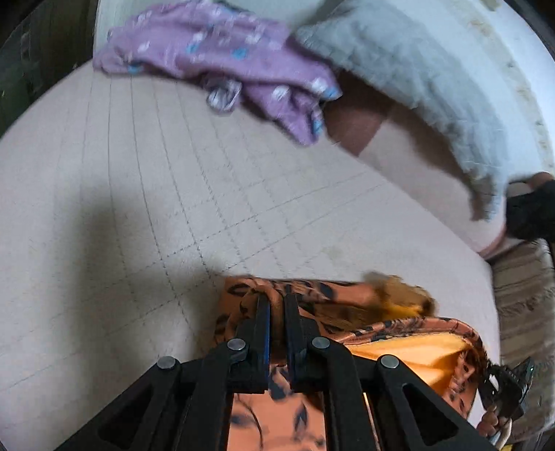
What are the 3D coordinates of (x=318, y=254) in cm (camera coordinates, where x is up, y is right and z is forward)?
(-3.3, 4.5, 24.7)

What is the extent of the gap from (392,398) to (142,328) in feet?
0.562

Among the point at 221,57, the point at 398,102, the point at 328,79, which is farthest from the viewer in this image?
the point at 398,102

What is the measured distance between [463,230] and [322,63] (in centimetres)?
59.3

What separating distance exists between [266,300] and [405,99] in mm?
373

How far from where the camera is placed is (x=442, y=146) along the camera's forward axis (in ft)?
1.176

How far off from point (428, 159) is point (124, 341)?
22.35 inches

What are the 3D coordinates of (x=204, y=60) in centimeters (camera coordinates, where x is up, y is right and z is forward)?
(23.2, -10.0, 23.8)

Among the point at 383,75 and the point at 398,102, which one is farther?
the point at 398,102

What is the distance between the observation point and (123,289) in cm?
14.5

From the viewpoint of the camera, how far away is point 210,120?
0.269 meters

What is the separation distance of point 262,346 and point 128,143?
256mm

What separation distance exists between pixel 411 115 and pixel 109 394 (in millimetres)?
574

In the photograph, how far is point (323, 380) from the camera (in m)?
0.061

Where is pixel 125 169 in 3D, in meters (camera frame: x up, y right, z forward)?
(0.063, -0.161, 0.193)

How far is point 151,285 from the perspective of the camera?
15.8cm

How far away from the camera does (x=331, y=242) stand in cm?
26.5

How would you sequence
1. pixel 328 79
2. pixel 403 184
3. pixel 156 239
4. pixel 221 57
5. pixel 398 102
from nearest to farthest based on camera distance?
pixel 156 239 < pixel 221 57 < pixel 328 79 < pixel 398 102 < pixel 403 184

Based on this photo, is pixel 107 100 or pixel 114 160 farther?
pixel 107 100

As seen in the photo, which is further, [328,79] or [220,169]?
[328,79]

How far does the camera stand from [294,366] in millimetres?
68

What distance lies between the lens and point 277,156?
0.294 m

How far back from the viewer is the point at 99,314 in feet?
0.413
